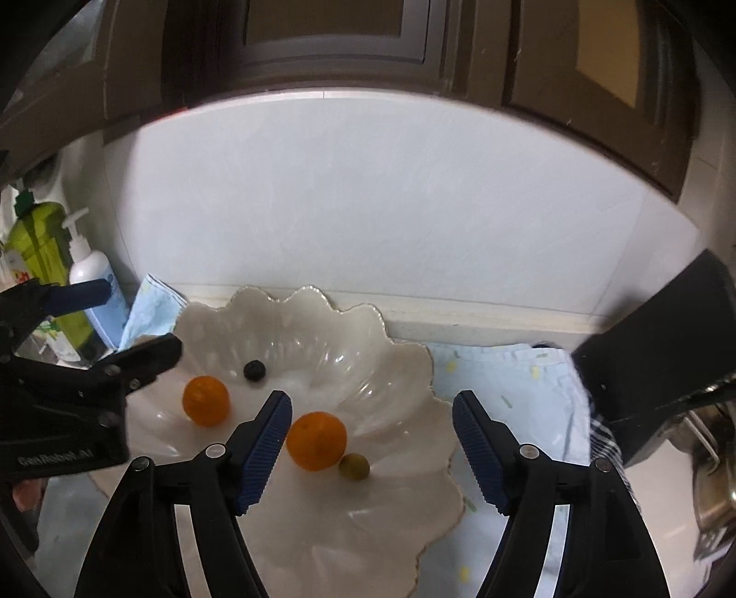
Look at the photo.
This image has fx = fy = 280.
The surface at <372, 557> and the scalloped bowl at pixel <404, 369>: which one is nearer to the camera?
The surface at <372, 557>
The surface at <426, 445> and the surface at <297, 320>: which one is nearer to the camera?
The surface at <426, 445>
The surface at <171, 266> and the surface at <292, 147>: which one is nearer to the camera?
The surface at <292, 147>
